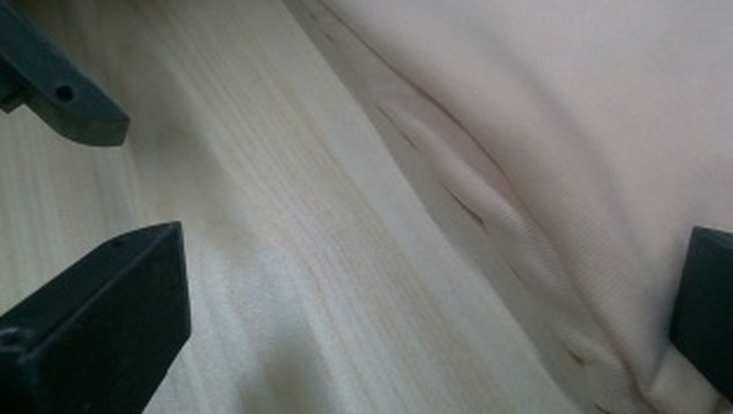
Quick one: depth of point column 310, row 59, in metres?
Approx. 0.152 metres.
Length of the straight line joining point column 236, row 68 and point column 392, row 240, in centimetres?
Approx. 7.8 centimetres.
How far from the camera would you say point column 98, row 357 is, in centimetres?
Approx. 6.2 centimetres.
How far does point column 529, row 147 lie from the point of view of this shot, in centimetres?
Approx. 9.8 centimetres.
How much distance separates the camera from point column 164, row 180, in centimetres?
Approx. 14.0 centimetres.
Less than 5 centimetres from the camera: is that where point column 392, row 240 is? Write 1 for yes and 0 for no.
0
